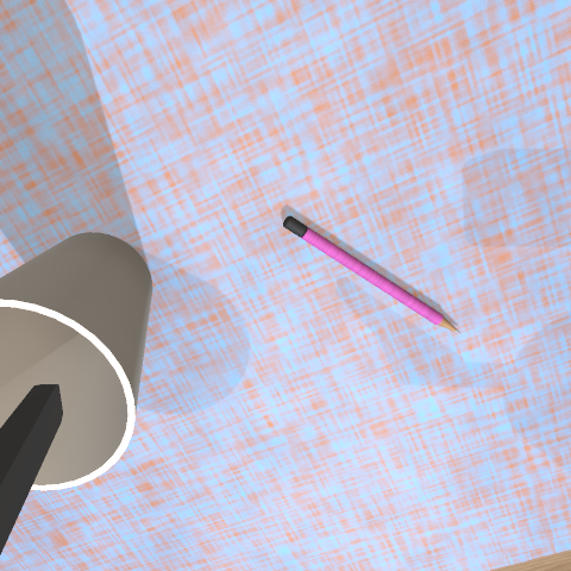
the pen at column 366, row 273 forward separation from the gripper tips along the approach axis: 7.6 inches
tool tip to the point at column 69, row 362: 8.9 inches
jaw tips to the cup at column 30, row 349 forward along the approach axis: 6.3 inches
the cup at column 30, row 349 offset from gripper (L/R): Left 5.3 inches
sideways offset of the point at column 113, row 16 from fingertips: Left 3.3 inches
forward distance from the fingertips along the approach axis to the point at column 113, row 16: 8.0 inches
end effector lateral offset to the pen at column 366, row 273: Right 1.9 inches
